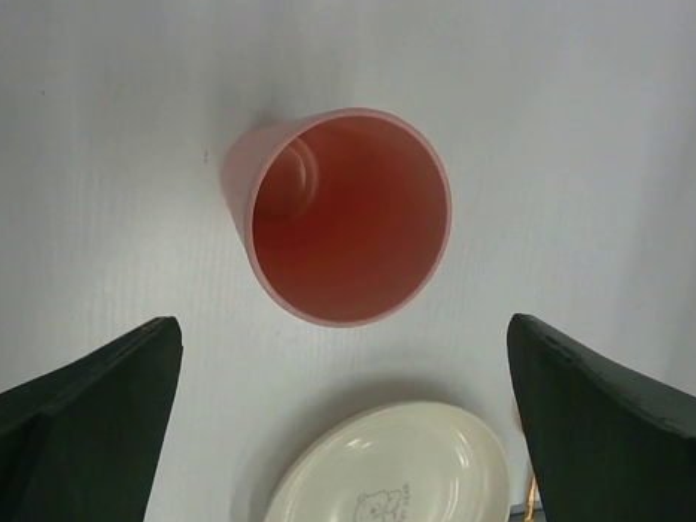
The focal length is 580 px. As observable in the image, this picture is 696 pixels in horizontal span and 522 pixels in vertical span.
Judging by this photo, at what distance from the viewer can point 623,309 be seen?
477mm

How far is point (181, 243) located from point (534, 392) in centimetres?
24.5

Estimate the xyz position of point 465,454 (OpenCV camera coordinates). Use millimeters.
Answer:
(90, 148, 449)

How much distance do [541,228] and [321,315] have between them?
242mm

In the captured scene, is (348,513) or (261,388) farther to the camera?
(348,513)

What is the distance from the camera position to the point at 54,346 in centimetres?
31.8

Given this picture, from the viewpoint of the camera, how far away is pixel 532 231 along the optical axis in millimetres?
419

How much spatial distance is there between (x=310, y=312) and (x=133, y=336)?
0.114m

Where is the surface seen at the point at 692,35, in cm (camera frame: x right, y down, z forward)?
(25.3, -16.6, 42.4)

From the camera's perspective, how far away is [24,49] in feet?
0.901

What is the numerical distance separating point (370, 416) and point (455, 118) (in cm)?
20.5

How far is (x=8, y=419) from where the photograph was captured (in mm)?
81

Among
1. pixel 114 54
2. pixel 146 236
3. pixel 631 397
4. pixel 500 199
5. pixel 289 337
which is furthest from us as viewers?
pixel 500 199

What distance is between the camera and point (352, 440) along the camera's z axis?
0.411 m

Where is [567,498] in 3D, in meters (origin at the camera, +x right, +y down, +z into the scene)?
(0.041, 0.045, 0.111)

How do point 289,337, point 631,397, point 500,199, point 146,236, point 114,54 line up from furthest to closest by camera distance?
1. point 500,199
2. point 289,337
3. point 146,236
4. point 114,54
5. point 631,397

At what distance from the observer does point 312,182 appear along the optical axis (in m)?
0.344

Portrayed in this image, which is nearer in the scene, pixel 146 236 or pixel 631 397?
pixel 631 397

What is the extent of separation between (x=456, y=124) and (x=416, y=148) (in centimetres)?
14.9

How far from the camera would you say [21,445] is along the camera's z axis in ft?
0.252

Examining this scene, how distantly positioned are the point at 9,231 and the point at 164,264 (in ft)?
0.262

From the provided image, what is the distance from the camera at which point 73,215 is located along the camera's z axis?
0.995 feet
